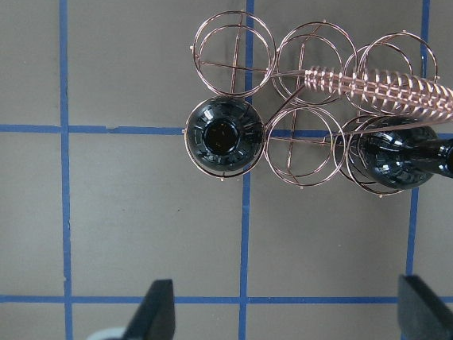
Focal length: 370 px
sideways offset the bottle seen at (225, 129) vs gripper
left by 0.033 metres
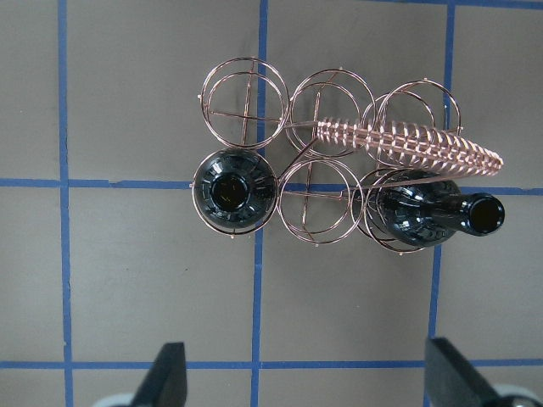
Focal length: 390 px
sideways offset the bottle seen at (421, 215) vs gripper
right by 0.112 metres
